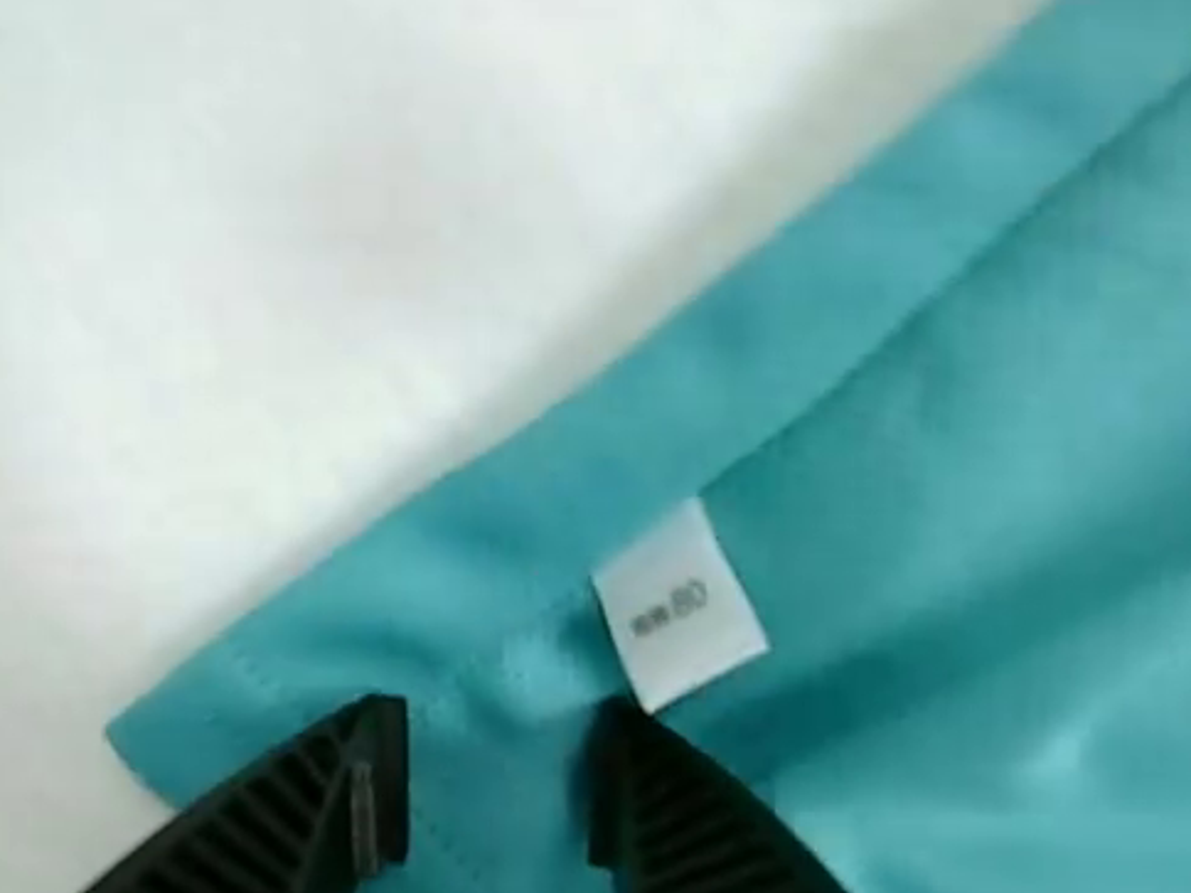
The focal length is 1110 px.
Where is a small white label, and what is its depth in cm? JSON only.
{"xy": [675, 606], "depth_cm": 12.6}
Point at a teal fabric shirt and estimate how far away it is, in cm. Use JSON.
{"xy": [955, 414], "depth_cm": 11.9}
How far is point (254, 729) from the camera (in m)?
0.131
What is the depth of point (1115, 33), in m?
0.102
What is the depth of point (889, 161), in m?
0.108
